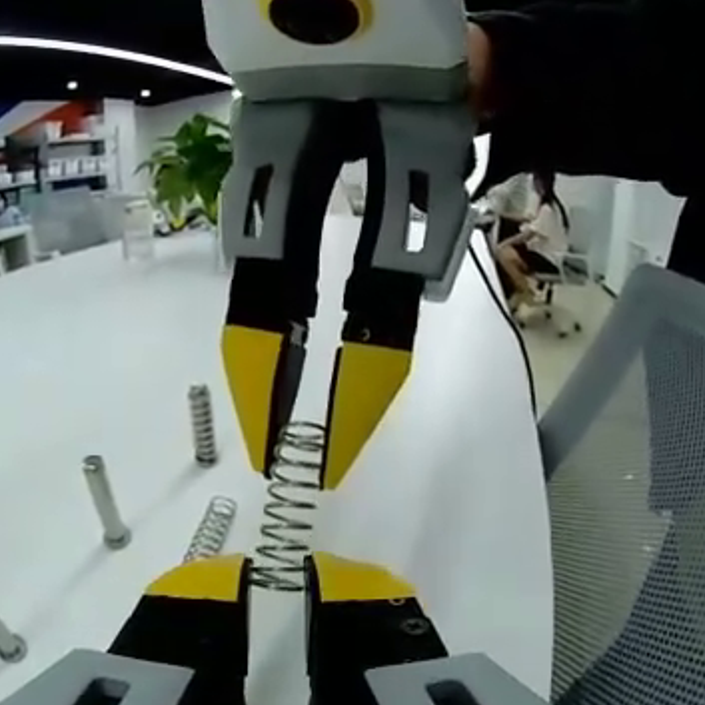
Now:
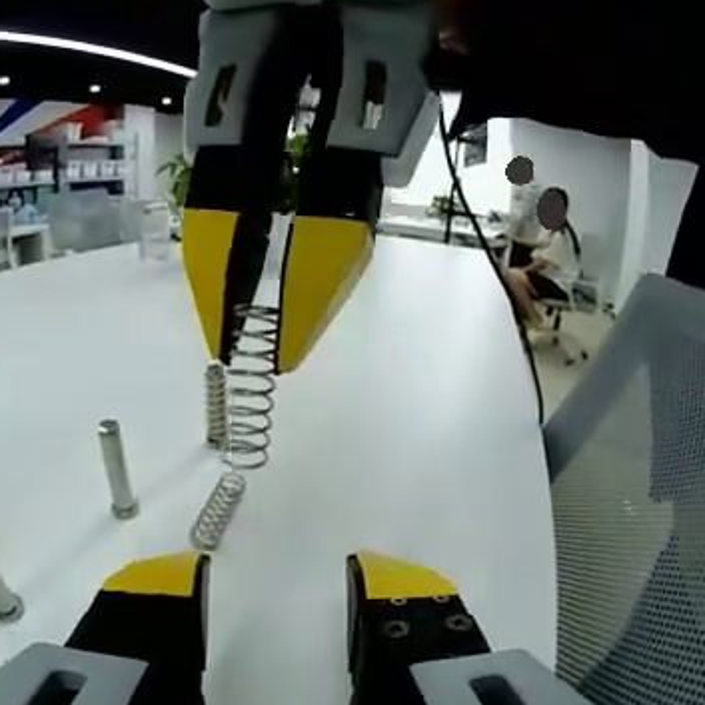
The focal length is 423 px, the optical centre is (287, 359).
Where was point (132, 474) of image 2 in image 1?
[121, 505]
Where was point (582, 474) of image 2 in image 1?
[577, 466]
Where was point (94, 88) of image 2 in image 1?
[72, 85]
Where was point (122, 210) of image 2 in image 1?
[105, 207]
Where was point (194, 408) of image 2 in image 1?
[181, 428]
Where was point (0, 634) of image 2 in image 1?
[8, 672]
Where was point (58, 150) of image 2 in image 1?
[39, 150]
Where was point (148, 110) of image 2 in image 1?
[127, 103]
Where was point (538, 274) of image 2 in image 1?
[527, 247]
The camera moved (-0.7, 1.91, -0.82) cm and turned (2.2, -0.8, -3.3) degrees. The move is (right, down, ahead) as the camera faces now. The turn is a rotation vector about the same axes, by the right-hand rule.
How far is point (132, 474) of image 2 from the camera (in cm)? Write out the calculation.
In image 1: (121, 505)
Lens distortion: too large to triangulate
Estimated depth ≈ 25.1 cm
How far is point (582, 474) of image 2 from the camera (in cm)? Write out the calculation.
In image 1: (577, 466)
Lens distortion: too large to triangulate
Estimated depth ≈ 25.2 cm
